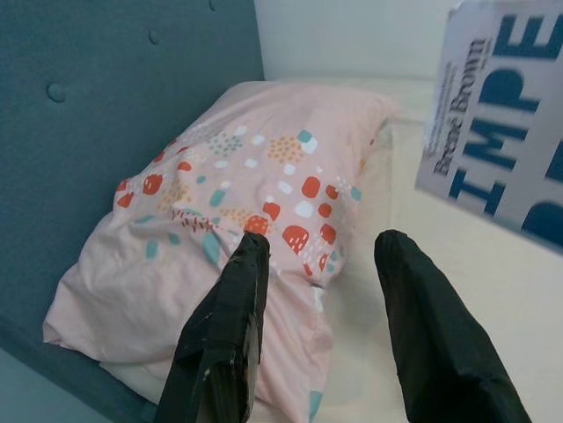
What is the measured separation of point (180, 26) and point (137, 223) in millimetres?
401

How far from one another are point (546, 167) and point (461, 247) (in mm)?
341

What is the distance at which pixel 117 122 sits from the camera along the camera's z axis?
53.7cm

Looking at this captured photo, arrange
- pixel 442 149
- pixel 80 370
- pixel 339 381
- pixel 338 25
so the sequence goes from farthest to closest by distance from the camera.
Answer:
pixel 338 25, pixel 80 370, pixel 339 381, pixel 442 149

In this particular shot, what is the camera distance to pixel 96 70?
49.0 cm

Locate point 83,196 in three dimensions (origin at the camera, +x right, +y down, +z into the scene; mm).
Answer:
(-278, -18, 494)

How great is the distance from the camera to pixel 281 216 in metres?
0.464

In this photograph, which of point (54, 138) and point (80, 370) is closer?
point (54, 138)

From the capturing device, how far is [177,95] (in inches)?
26.21

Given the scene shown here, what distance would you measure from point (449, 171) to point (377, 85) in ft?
2.215

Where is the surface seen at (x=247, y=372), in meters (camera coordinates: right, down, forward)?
(-0.007, 0.031, 0.068)

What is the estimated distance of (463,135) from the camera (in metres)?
0.288

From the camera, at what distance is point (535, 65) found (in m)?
0.228

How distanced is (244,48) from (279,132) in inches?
17.27

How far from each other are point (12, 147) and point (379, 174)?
0.566 m

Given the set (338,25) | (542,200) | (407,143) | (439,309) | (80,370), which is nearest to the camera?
(439,309)

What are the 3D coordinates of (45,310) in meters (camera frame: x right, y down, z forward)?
(-0.310, 0.130, 0.463)

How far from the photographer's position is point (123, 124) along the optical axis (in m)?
0.549

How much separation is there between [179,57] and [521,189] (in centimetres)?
60.3

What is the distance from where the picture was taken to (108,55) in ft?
1.661

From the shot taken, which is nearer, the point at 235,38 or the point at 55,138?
the point at 55,138

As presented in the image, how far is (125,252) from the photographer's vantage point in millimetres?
449

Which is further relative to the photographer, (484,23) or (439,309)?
(484,23)
